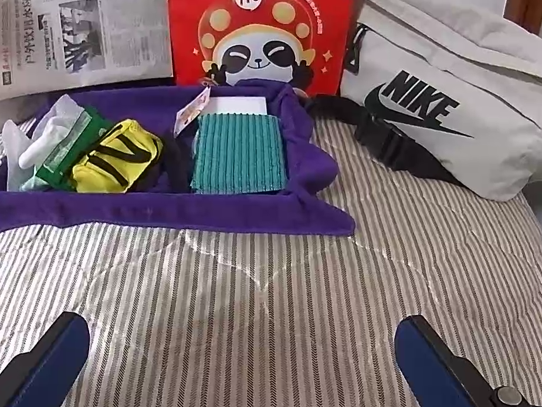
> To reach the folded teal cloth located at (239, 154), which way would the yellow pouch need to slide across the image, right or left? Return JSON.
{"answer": "right"}
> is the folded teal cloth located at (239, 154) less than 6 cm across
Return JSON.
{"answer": false}
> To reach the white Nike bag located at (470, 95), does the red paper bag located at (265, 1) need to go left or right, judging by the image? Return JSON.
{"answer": "right"}
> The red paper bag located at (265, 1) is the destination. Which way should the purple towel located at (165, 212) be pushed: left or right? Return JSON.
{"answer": "right"}
